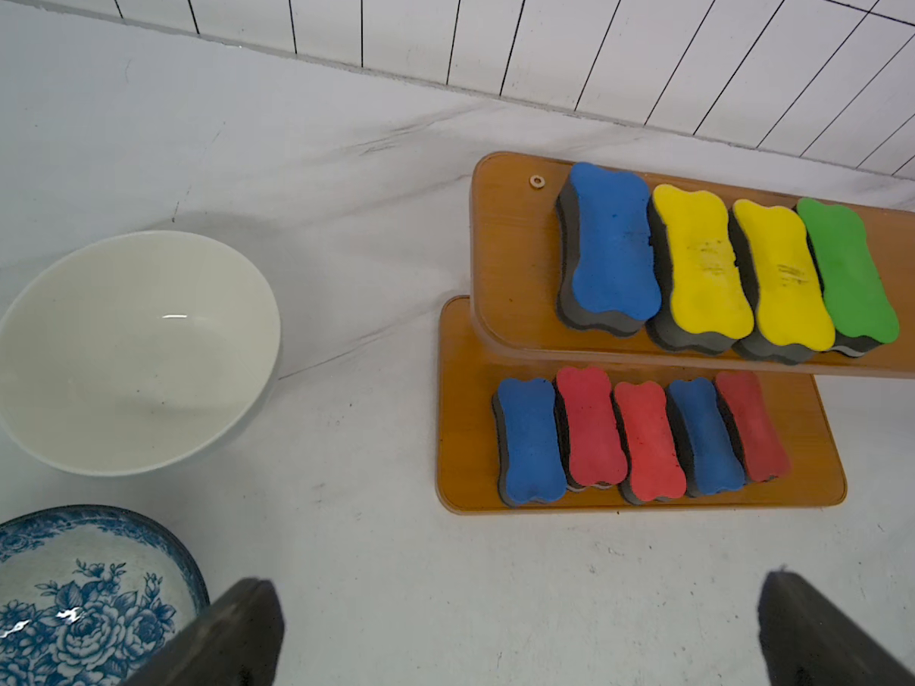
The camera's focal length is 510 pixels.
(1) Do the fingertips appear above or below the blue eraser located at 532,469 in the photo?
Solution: below
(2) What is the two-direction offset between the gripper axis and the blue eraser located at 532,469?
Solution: right 16 millimeters, down 121 millimeters
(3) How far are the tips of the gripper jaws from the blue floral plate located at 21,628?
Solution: 259 millimeters
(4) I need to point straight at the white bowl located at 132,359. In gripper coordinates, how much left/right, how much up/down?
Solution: left 211 millimeters, down 67 millimeters
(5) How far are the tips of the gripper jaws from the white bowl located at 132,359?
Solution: 287 millimeters
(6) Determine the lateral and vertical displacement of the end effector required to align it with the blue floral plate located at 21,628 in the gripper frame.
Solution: left 211 millimeters, down 129 millimeters
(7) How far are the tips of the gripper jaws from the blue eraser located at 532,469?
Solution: 199 millimeters
